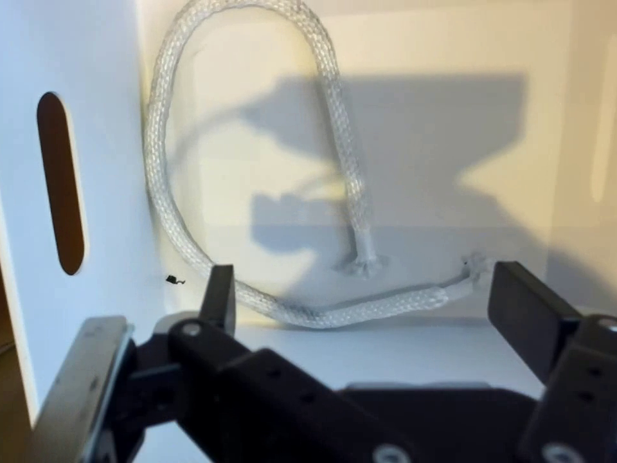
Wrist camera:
**Question:** What is the direct line distance between point (568, 435) and point (406, 296)?
[A] 29.4 cm
[B] 9.1 cm
[C] 19.9 cm
[D] 13.5 cm
**Answer:** A

**Question:** Along the viewing direction, how far away is the white bin at (14, 71)?
[A] 13.8 cm
[B] 20.9 cm
**Answer:** B

**Question:** distance camera point (207, 216)
[A] 36.5 cm
[B] 56.9 cm
[C] 88.7 cm
**Answer:** A

**Question:** Point (406, 296) is further than point (568, 435) by how much?
[A] 62.8 cm
[B] 13.5 cm
[C] 135.3 cm
[D] 29.1 cm
**Answer:** D

**Question:** Find the depth of point (308, 238).
[A] 23.9 cm
[B] 36.3 cm
**Answer:** B

**Question:** So how far away from us is point (402, 391) in this picture?
[A] 13.8 cm
[B] 20.1 cm
[C] 9.5 cm
**Answer:** C

**Question:** distance from camera to point (87, 276)?
[A] 26.9 cm
[B] 71.1 cm
[C] 16.6 cm
[D] 43.8 cm
**Answer:** A

